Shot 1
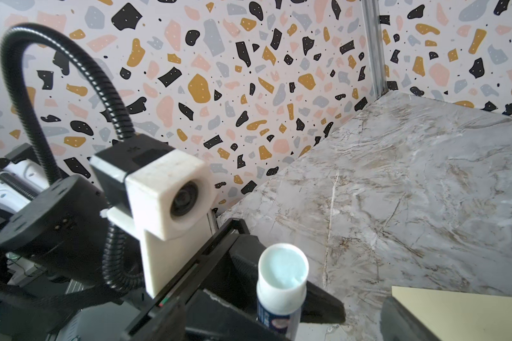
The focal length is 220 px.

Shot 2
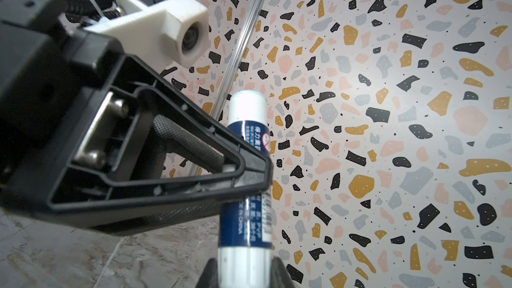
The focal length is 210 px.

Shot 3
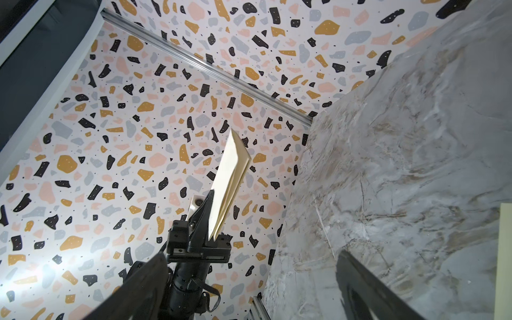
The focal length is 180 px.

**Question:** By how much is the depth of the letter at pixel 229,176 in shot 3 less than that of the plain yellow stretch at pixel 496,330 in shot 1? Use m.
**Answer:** 0.054 m

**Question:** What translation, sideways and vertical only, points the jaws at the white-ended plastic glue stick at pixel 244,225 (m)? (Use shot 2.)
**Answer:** right 0.001 m, up 0.021 m

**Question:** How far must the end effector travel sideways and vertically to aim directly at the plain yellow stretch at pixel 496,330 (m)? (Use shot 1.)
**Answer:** right 0.278 m, down 0.193 m

